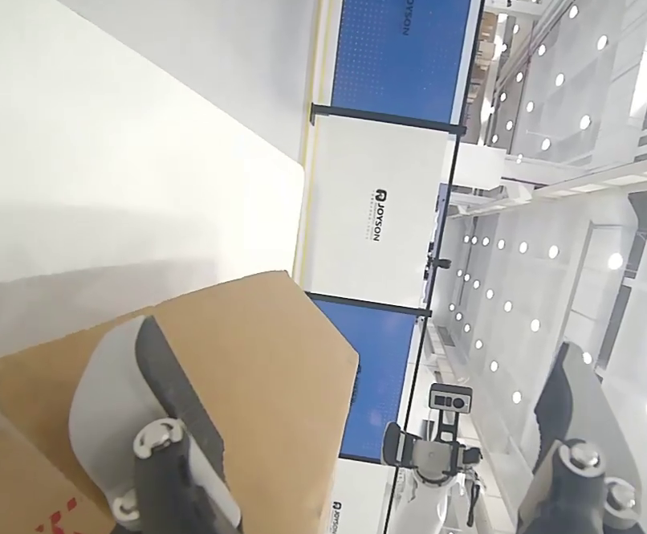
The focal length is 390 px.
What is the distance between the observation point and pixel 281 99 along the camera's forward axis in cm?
242.3

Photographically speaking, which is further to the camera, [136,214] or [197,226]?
[197,226]

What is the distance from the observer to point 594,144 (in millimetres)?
5520

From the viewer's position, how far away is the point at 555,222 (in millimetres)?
6329

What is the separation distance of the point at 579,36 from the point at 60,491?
26.213 feet

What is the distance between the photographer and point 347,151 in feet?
9.930

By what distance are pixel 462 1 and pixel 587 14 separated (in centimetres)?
465.8

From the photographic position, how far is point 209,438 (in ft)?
0.313

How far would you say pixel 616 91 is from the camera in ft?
16.630

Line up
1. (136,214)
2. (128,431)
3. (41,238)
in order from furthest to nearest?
(136,214) > (41,238) > (128,431)

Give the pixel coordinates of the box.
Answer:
(246,351)

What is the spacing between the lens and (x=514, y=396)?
6.310m

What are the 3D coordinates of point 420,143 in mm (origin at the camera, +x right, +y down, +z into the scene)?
(708, -899, 2904)

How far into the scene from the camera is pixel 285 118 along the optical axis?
100.58 inches

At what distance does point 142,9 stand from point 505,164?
5868 mm

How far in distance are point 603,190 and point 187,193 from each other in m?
6.838

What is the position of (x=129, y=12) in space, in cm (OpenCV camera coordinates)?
(-50.6, -66.5, 115.1)

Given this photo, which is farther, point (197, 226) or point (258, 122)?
point (258, 122)
